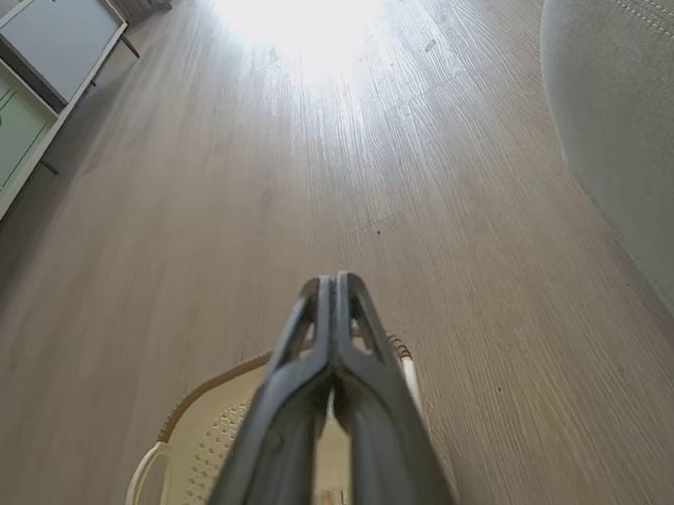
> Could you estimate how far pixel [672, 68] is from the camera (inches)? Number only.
10.8
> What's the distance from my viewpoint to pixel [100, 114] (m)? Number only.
2.084
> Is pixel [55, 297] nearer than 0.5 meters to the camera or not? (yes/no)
No.
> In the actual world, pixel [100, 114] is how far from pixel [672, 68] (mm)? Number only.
2237
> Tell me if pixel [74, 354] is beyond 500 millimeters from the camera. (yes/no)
Yes.
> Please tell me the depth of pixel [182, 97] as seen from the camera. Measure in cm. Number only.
167.5
